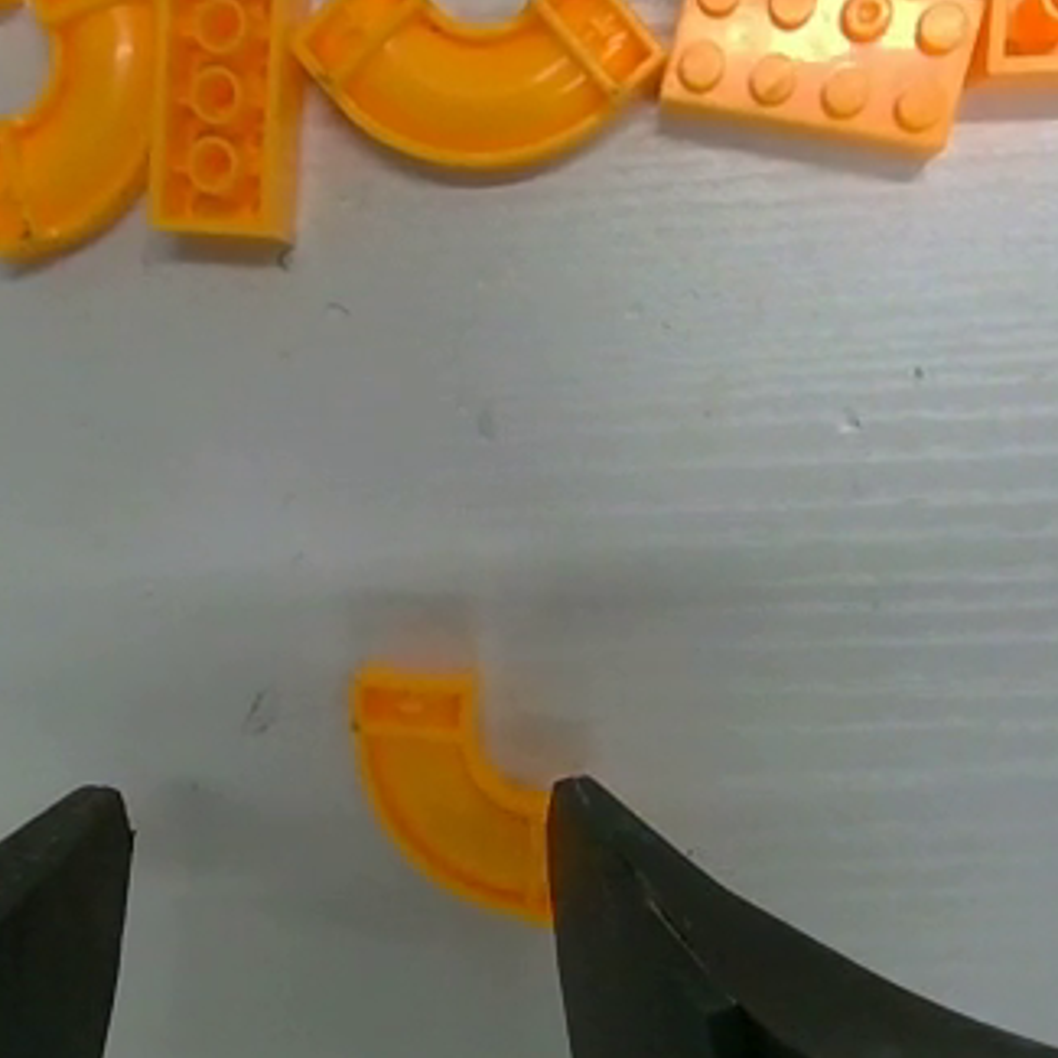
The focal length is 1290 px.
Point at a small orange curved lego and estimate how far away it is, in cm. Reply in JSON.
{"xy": [457, 96], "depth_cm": 15.3}
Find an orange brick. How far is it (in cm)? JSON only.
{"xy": [782, 47], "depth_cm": 14.2}
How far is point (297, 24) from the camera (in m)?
0.155
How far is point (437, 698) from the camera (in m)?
0.166
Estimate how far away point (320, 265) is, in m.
0.166
